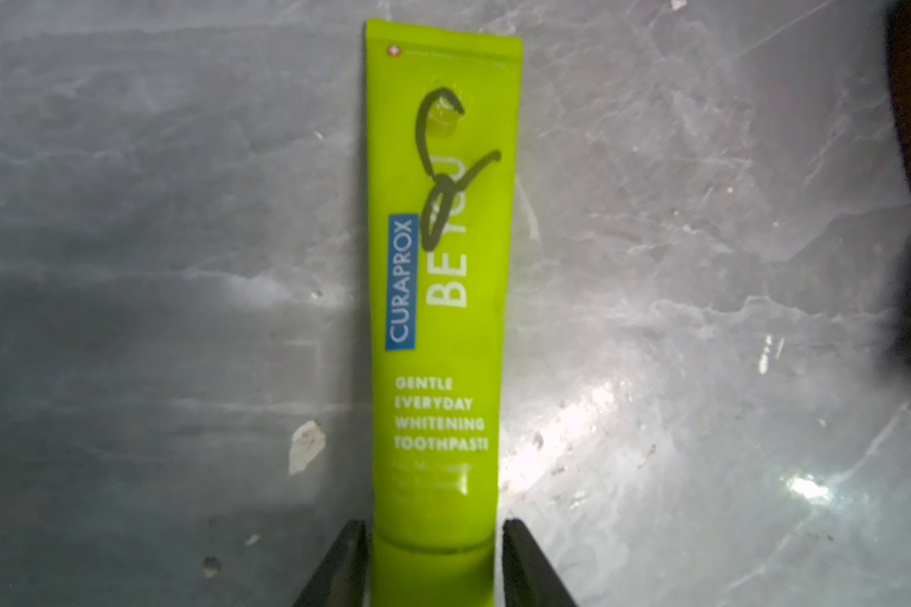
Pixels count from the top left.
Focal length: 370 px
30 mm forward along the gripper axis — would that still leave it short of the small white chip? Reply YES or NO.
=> NO
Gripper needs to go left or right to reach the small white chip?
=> Left, as far as I can tell.
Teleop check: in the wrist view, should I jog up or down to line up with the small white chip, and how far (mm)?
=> Jog 18 mm up.
